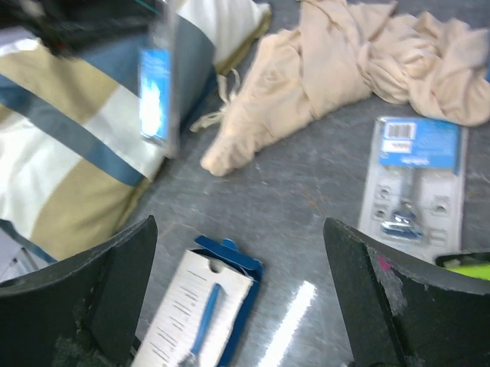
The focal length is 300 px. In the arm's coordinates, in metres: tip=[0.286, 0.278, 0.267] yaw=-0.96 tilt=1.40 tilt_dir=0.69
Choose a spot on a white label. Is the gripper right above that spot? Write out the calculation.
White label: pixel (390, 145)
Going straight down, the gripper lands at: (335, 298)
Error right in the image ≈ 0.100 m
Error up in the image ≈ 0.173 m
Image right, in the arm's axes = (cos(yaw), sin(yaw)) = (cos(-0.96), sin(-0.96)) = (0.574, -0.819)
Image up, in the arm's axes = (-sin(yaw), cos(yaw)) = (0.819, 0.574)
Move = error right · image right + error up · image up = 0.100 · (0.574, -0.819) + 0.173 · (0.819, 0.574) = (0.199, 0.017) m
Goal = tip + move = (0.286, 0.278) + (0.199, 0.017) = (0.485, 0.295) m
Distance to move = √(0.199² + 0.017²) = 0.200 m
Lined up (within 0.02 m)? 0.200 ≥ 0.02, so no
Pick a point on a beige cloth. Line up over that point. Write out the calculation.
Beige cloth: pixel (347, 51)
Going straight down, the gripper lands at: (335, 298)
Error right in the image ≈ 0.080 m
Error up in the image ≈ 0.318 m
Image right, in the arm's axes = (cos(yaw), sin(yaw)) = (cos(-0.96), sin(-0.96)) = (0.574, -0.819)
Image up, in the arm's axes = (-sin(yaw), cos(yaw)) = (0.819, 0.574)
Move = error right · image right + error up · image up = 0.080 · (0.574, -0.819) + 0.318 · (0.819, 0.574) = (0.306, 0.117) m
Goal = tip + move = (0.286, 0.278) + (0.306, 0.117) = (0.592, 0.395) m
Distance to move = √(0.306² + 0.117²) = 0.328 m
Lined up before moving (within 0.02 m)? 0.328 ≥ 0.02, so no
